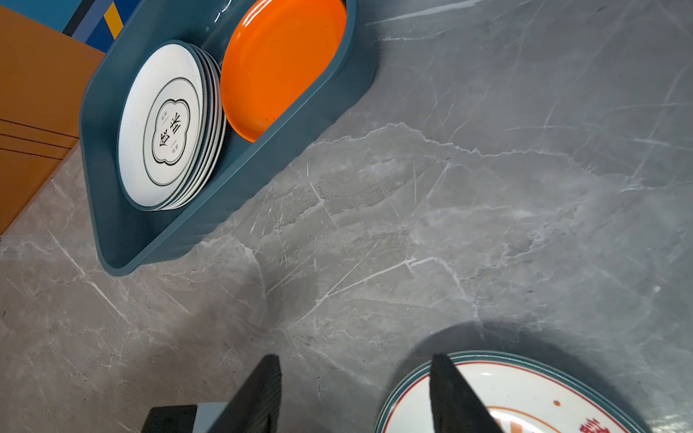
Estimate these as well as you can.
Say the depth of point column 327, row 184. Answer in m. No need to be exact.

Around 0.28 m.

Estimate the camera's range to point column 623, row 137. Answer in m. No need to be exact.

Around 0.18 m.

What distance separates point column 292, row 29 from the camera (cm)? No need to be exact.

Around 29 cm.

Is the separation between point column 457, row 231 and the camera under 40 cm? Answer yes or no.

Yes.

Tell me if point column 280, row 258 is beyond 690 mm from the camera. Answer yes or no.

No.

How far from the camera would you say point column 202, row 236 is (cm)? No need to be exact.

Around 34 cm.

